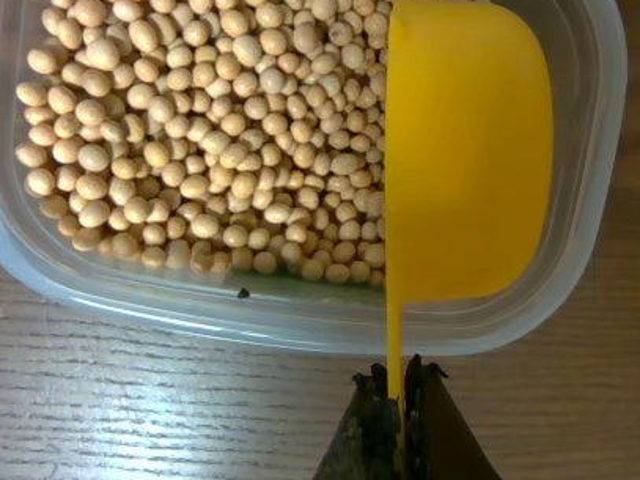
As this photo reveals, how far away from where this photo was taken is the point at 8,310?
20.4 cm

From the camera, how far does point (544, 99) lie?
0.10 meters

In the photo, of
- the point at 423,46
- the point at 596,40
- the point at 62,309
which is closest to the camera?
the point at 423,46

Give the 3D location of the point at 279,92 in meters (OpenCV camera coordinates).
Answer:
(-0.011, -0.041, 0.143)

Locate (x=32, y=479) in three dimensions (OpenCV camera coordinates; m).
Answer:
(-0.110, 0.092, 0.213)

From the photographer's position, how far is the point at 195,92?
142 millimetres

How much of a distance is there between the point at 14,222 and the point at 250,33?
76 mm

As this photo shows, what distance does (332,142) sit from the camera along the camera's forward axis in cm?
14.4

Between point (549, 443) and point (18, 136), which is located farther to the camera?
point (549, 443)

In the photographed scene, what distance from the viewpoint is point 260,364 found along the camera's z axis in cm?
20.9

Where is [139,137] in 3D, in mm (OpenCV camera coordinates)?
(-46, -26, 138)

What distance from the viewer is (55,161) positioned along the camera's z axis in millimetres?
136

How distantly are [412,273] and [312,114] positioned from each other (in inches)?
2.62

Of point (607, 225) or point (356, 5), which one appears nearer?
point (356, 5)

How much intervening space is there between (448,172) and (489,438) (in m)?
0.17

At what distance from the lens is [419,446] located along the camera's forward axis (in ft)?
0.23

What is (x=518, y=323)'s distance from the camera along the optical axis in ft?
0.44

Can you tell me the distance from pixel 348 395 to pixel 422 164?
14.3 centimetres

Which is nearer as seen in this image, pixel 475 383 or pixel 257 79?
pixel 257 79

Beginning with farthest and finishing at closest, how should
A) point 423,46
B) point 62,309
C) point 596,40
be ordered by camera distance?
point 62,309
point 596,40
point 423,46

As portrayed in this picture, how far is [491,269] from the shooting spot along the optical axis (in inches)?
3.82

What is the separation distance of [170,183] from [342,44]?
60 mm

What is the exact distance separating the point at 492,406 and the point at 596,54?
151 mm
